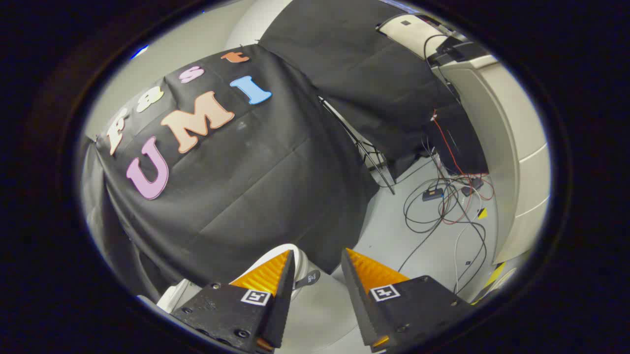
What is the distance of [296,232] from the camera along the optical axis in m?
0.69

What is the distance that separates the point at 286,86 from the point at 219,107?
419 mm

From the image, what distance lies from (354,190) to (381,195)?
227mm

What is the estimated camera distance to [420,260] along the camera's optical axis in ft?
1.36

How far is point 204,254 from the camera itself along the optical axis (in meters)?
0.50

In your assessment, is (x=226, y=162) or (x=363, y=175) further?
(x=363, y=175)

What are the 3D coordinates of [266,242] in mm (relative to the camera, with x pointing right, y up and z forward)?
(-237, -314, 630)

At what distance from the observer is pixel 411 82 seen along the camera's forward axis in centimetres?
60.8

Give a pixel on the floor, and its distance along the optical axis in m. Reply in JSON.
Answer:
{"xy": [389, 230], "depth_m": 0.682}

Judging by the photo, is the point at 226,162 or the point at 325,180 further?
the point at 325,180

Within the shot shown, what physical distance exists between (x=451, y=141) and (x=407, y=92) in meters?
0.40

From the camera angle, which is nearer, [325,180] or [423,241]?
[423,241]

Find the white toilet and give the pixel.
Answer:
(299,258)

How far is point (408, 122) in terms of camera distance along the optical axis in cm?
81.8

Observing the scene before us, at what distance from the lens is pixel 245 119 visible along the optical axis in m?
0.67

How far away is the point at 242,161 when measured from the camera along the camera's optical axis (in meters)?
0.64

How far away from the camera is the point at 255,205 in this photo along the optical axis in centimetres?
63.4

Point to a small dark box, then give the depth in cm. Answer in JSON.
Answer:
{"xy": [432, 193], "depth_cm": 62.1}

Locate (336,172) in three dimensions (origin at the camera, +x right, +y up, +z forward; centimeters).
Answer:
(9.1, 5.1, 83.5)

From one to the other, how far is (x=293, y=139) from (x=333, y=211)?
0.46m
